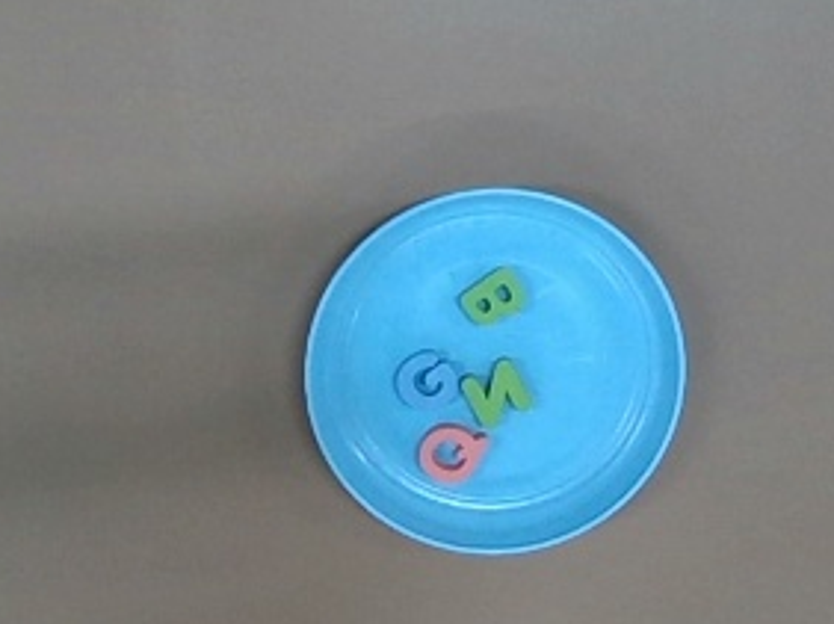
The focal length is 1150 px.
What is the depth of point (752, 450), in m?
0.627
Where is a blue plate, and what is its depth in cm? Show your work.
Pixel: (495, 341)
Edges: (306, 371), (684, 371)
Apparent span = 684 - 306 = 378 px
True span ≈ 19.6 cm
Depth = focal length · true span / apparent span = 1150 · 19.6 / 378 = 59.6 cm
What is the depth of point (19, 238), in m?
0.596
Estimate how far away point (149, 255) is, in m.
0.600
